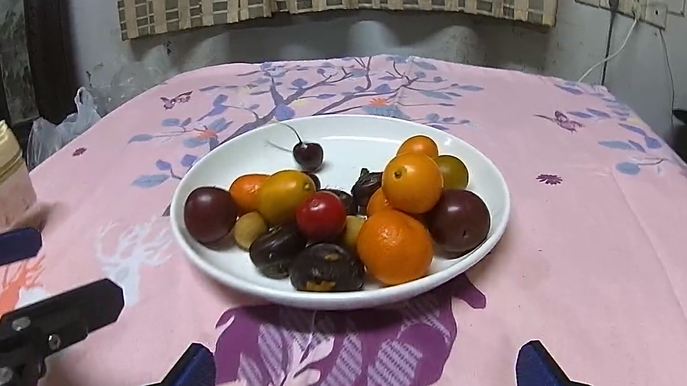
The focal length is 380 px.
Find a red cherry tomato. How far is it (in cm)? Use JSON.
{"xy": [320, 215], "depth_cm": 21.8}
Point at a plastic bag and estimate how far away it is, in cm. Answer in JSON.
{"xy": [64, 123], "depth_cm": 96.1}
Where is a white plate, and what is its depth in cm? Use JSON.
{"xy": [359, 142], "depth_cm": 37.2}
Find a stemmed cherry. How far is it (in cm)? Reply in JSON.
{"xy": [308, 154], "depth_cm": 32.8}
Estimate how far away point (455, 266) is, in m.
0.20
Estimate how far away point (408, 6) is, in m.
0.89
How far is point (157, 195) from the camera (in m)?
0.33
